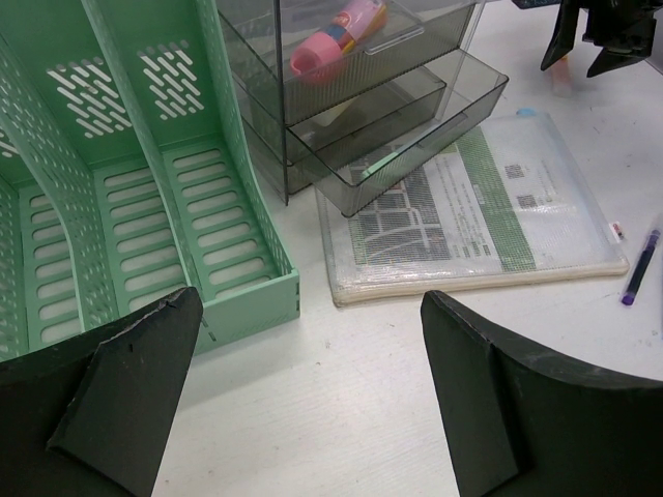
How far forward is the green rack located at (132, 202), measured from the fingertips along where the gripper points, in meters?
Around 0.245 meters.
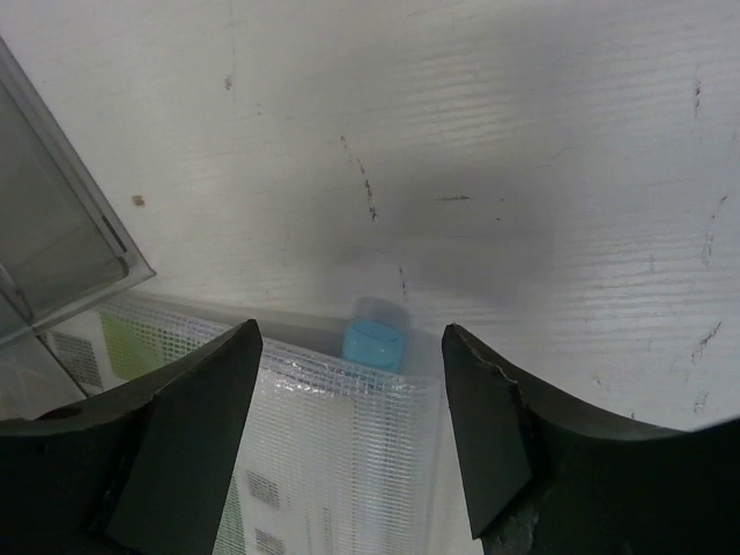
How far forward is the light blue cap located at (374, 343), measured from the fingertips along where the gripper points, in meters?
Around 0.011 meters.
